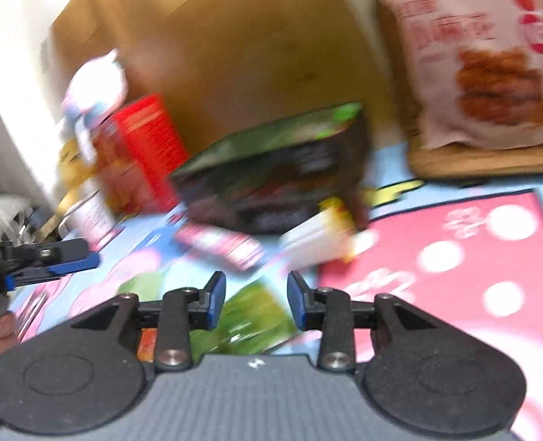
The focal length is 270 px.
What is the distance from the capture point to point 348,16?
0.27 meters

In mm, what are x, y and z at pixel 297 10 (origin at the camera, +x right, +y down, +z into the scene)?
(38, -268, 284)

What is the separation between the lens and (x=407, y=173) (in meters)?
0.27

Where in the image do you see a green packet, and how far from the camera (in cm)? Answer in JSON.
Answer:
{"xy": [250, 319], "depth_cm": 17.9}

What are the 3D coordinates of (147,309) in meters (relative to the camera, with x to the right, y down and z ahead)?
(-0.041, 0.030, 0.083)

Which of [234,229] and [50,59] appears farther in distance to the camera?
[50,59]

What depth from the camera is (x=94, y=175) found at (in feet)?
1.73

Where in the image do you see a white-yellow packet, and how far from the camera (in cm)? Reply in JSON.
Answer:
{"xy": [320, 233], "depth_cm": 18.7}

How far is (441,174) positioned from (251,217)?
186 millimetres

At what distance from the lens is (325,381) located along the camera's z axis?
0.05 metres

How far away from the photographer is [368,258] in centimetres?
19.2

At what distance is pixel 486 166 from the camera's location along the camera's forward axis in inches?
7.60

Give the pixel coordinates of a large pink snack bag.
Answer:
(477, 59)

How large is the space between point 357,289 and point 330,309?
9.7 centimetres

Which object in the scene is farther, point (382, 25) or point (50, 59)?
point (50, 59)

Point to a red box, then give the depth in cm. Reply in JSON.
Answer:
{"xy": [141, 147], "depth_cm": 41.3}

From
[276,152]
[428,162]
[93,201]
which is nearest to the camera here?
[276,152]

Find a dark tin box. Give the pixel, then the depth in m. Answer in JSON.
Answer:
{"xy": [280, 181], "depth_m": 0.227}

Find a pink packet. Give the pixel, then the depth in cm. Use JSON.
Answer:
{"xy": [223, 244], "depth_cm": 24.3}

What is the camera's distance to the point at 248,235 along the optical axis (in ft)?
0.93

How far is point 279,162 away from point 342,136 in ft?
0.17

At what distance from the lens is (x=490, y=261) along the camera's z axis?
5.35 inches

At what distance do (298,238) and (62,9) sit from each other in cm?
76.5
